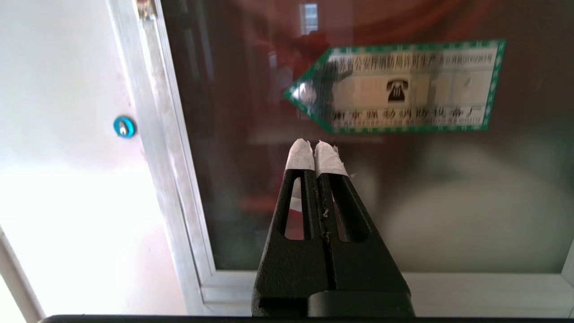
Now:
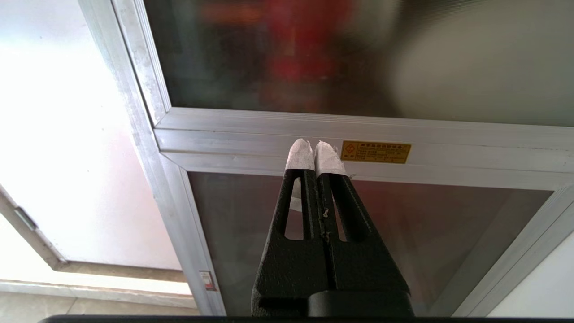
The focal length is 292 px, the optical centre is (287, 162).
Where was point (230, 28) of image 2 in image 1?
[259, 217]
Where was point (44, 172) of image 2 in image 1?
[90, 305]
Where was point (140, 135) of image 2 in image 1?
[189, 289]
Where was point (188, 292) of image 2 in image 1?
out of view
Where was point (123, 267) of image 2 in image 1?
out of view
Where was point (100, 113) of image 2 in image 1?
[146, 254]
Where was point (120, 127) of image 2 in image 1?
[162, 264]
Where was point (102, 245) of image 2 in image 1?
out of view
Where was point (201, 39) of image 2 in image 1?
[239, 224]
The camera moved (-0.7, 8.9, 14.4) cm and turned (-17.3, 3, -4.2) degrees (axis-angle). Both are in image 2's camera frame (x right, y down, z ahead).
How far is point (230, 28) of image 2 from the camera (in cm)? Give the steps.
In image 1: (259, 217)
Lens distortion: small
Corrected for the turn = (259, 217) rotated by (17.3, -3, 4.2) degrees = (243, 125)
Disparity in y = 125 - 28 = 97 px
Pixels from centre = 125 - 162 = -37 px
Depth = (focal length · move down - pixels from centre · move ahead) / disparity = (292 · 8.9 - (-37) · 14.4) / 97 = (2598.8 - (-532.8)) / 97 = 3131.6 / 97 = 32.3 cm
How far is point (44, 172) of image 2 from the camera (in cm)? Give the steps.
In image 1: (90, 305)
Lens distortion: small
Corrected for the turn = (90, 305) rotated by (17.3, -3, 4.2) degrees = (79, 196)
Disparity in x = 79 - 44 = 35 px
Pixels from centre = 79 - 287 = -208 px
Depth = (focal length · move right - pixels from centre · move ahead) / disparity = (292 · (-0.7) - (-208) · 14.4) / 35 = (-204.4 - (-2995.2)) / 35 = 2790.8 / 35 = 79.7 cm
